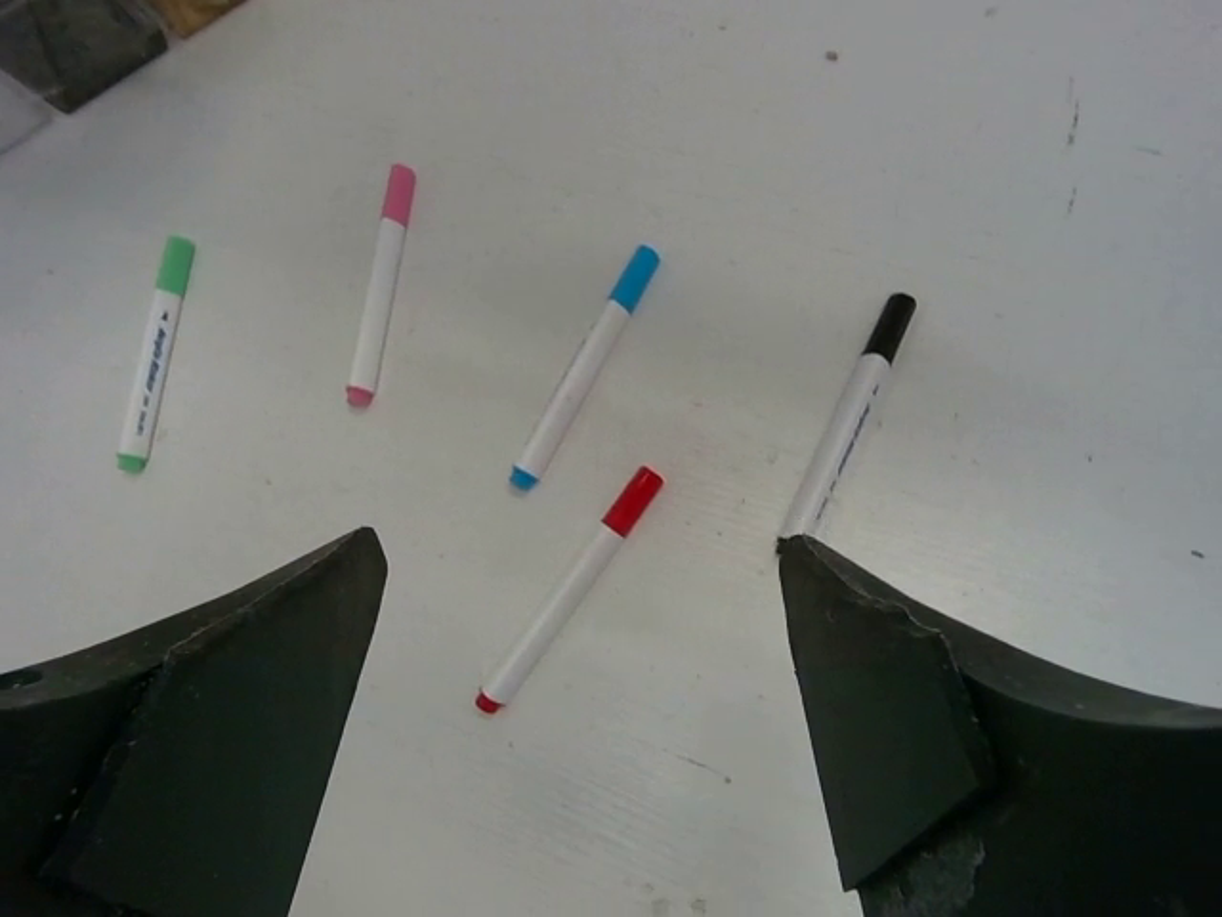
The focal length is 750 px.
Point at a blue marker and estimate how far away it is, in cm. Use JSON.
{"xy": [575, 386], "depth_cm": 33.2}
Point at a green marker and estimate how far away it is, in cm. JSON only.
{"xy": [180, 253], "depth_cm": 38.5}
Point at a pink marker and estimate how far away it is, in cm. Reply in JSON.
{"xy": [396, 209], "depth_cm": 36.5}
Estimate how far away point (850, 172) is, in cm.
33.8
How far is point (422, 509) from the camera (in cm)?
34.1
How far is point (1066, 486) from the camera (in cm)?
29.7
